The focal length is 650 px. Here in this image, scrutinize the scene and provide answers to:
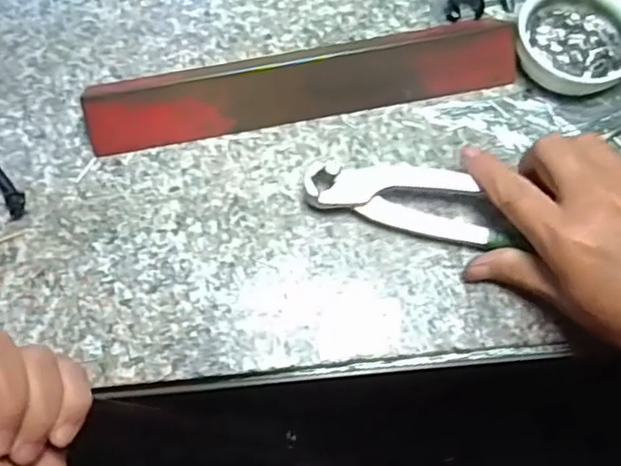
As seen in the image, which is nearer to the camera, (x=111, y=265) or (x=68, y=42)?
(x=111, y=265)

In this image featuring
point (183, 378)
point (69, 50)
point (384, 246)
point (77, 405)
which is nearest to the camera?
point (77, 405)

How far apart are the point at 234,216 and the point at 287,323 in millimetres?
71

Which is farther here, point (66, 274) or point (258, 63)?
point (258, 63)

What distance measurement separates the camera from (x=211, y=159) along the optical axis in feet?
1.280

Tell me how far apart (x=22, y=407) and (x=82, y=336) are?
0.094 metres

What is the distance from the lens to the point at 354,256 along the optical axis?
37.2cm

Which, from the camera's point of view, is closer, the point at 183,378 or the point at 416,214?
the point at 183,378

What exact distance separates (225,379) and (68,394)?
0.317 feet

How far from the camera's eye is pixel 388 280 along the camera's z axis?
1.204 feet

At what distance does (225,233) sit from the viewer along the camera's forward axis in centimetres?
37.3

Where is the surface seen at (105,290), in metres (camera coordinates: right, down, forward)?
(-0.115, 0.032, 0.356)

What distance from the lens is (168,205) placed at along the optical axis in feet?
1.238

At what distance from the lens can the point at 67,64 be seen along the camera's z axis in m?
0.413

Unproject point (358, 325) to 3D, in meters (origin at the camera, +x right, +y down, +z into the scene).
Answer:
(0.025, 0.051, 0.358)

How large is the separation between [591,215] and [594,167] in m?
0.028

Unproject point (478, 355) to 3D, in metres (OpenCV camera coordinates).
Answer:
(0.090, 0.067, 0.357)

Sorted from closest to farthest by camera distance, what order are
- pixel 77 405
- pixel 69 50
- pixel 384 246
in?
pixel 77 405 < pixel 384 246 < pixel 69 50

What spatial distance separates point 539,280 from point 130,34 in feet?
0.957

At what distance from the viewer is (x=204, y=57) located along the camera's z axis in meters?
0.418

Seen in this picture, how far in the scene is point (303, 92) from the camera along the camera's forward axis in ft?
1.315

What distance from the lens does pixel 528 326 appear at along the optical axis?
361 millimetres

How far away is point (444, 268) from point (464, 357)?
0.050 metres
